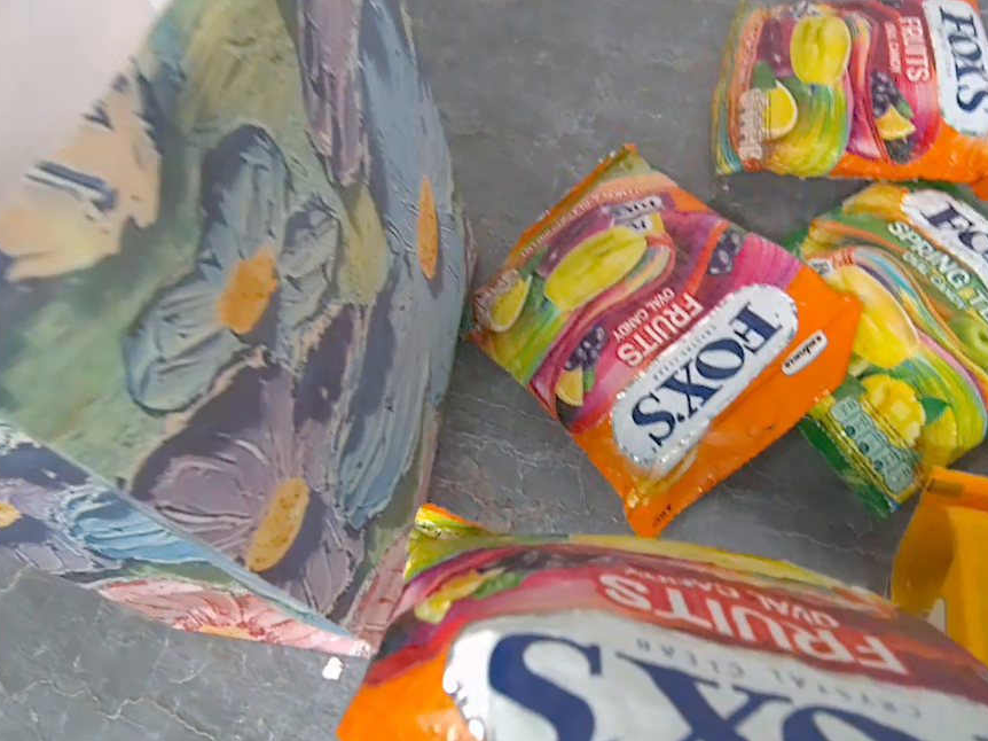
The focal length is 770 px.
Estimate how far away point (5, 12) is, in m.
0.257
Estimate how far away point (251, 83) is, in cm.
15.5
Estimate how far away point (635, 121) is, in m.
0.459
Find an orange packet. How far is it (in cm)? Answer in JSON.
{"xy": [673, 333], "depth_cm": 34.4}
